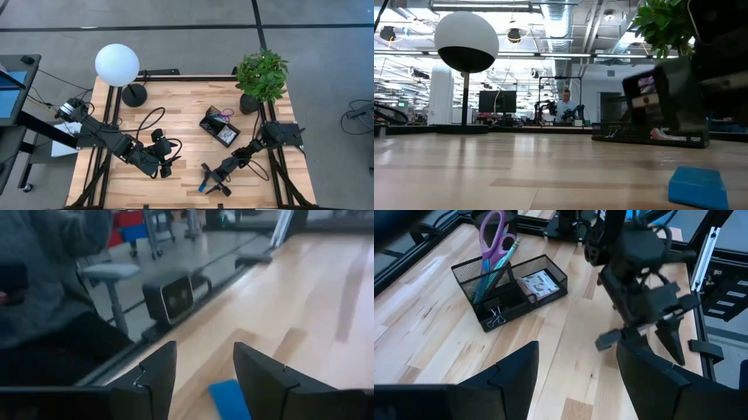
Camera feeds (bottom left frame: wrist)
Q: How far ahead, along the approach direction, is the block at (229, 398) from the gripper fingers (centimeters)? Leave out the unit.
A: 0.6
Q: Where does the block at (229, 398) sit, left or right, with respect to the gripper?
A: right
